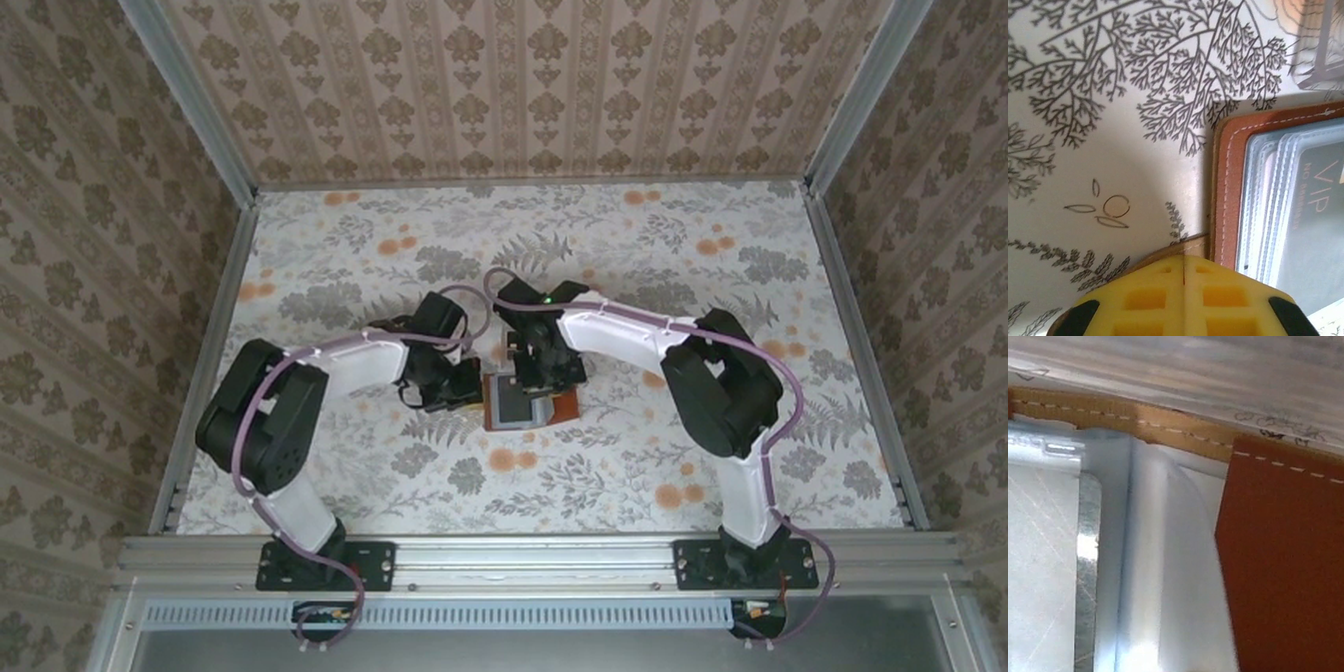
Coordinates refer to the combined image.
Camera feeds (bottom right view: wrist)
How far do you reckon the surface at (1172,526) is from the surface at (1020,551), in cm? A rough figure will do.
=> about 3 centimeters
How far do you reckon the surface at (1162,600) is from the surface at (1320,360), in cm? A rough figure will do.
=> about 5 centimeters
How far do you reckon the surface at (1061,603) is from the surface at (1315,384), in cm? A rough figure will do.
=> about 6 centimeters
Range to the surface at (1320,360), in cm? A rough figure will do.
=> about 8 centimeters
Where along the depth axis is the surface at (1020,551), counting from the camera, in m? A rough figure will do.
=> about 0.09 meters
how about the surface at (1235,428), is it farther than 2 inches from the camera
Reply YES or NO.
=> YES
